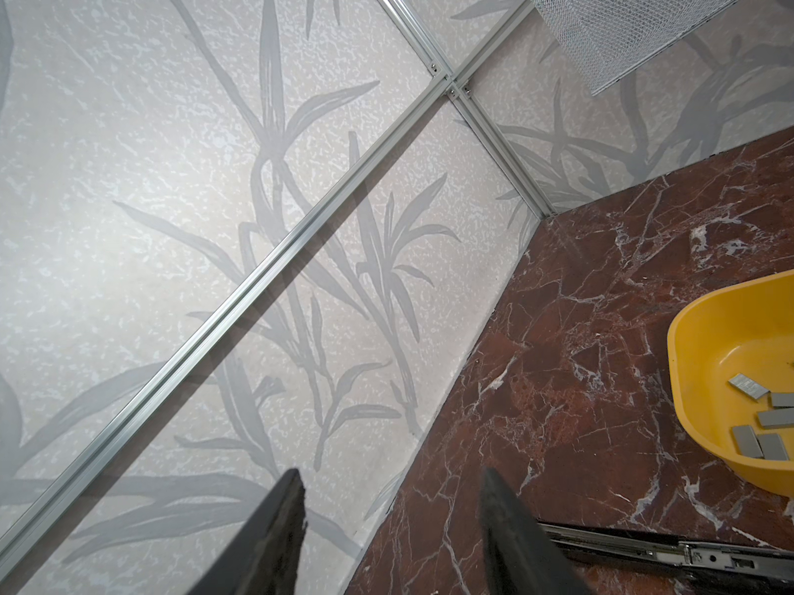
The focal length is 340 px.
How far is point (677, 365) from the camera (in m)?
0.303
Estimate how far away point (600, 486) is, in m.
0.345
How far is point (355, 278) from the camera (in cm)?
62.4
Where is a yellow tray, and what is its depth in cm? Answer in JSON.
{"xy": [754, 325], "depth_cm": 31.7}
